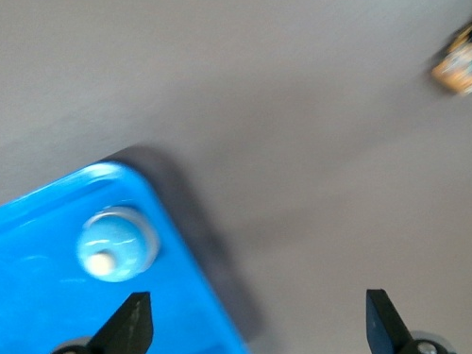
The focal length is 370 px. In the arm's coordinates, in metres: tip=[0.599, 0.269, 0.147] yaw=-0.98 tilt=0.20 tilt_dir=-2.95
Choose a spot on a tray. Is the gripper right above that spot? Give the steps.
Tray: pixel (35, 333)
Where the gripper would land: (281, 183)
Gap right in the image ~ -0.251 m
Gap up in the image ~ -0.164 m
Image right, in the arm's axes = (cos(yaw), sin(yaw)) = (cos(-0.98), sin(-0.98)) = (0.557, -0.830)
Image up, in the arm's axes = (-sin(yaw), cos(yaw)) = (0.830, 0.557)
Move = gap right * image right + gap up * image up = -0.251 * (0.557, -0.830) + (-0.164) * (0.830, 0.557) = (-0.276, 0.117) m
Goal = tip + move = (0.599, 0.269) + (-0.276, 0.117) = (0.323, 0.386) m
Length of the move = sqrt((-0.276)**2 + 0.117**2) = 0.300 m
Lined up (within 0.02 m)? 0.300 >= 0.02, so no
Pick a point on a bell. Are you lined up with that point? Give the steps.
Bell: pixel (117, 244)
Where the gripper would land: (281, 183)
Gap right in the image ~ -0.130 m
Gap up in the image ~ -0.042 m
Image right, in the arm's axes = (cos(yaw), sin(yaw)) = (cos(-0.98), sin(-0.98)) = (0.557, -0.830)
Image up, in the arm's axes = (-sin(yaw), cos(yaw)) = (0.830, 0.557)
Move = gap right * image right + gap up * image up = -0.130 * (0.557, -0.830) + (-0.042) * (0.830, 0.557) = (-0.107, 0.085) m
Goal = tip + move = (0.599, 0.269) + (-0.107, 0.085) = (0.492, 0.354) m
Length of the move = sqrt((-0.107)**2 + 0.085**2) = 0.137 m
Lined up (within 0.02 m)? 0.137 >= 0.02, so no
